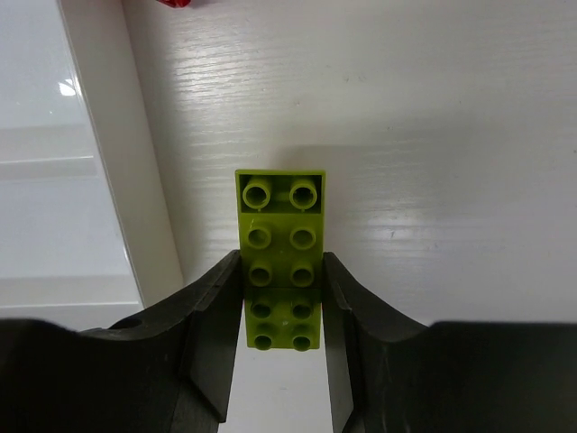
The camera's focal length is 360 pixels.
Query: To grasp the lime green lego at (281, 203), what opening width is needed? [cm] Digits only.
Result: 3.0
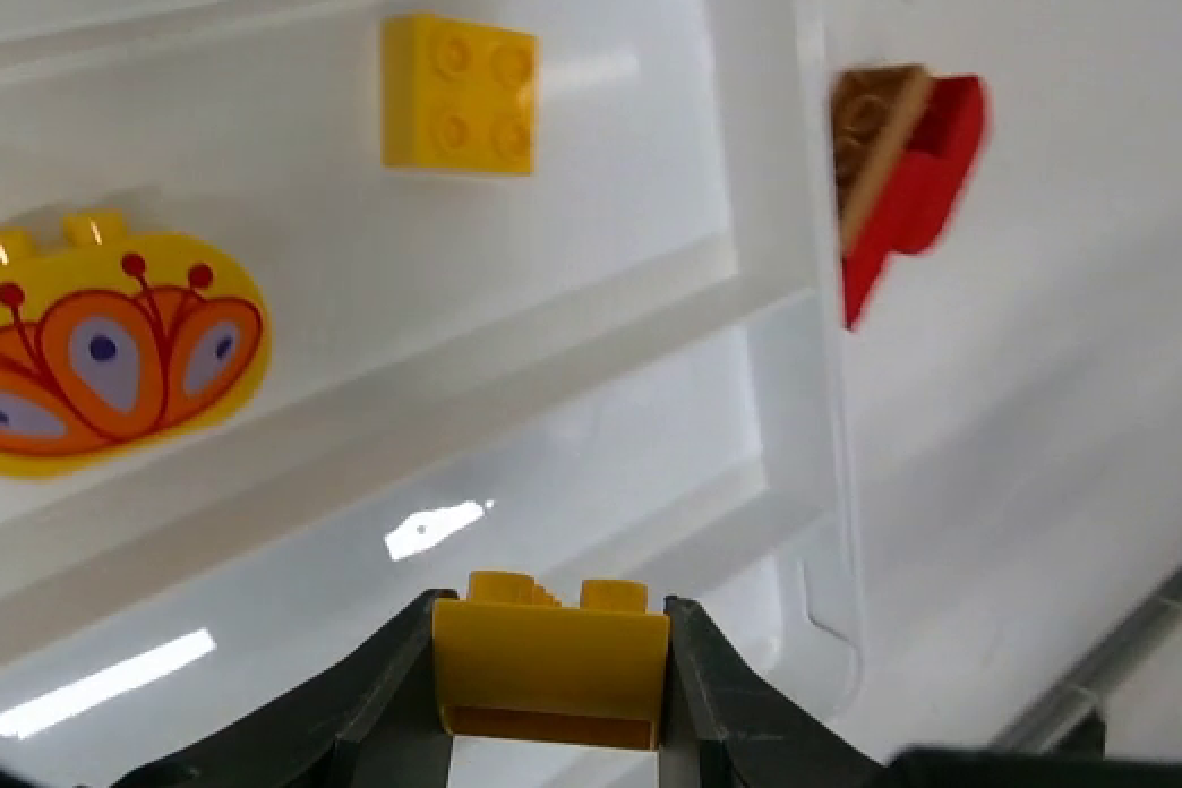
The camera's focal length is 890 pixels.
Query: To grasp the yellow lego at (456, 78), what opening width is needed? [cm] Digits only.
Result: 3.5
